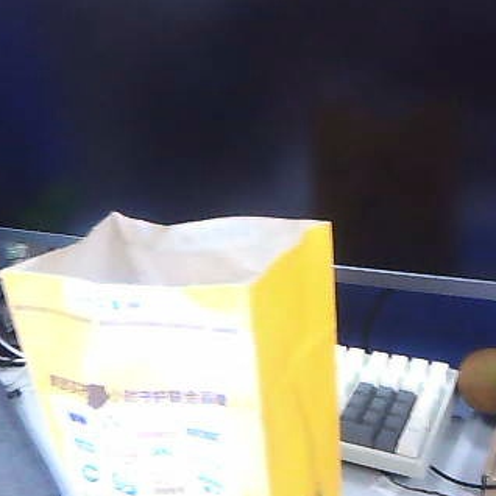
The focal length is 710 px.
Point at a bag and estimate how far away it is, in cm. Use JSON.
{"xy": [177, 343], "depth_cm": 35.8}
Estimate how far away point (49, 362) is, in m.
0.41
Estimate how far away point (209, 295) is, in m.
0.34
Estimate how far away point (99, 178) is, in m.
0.70
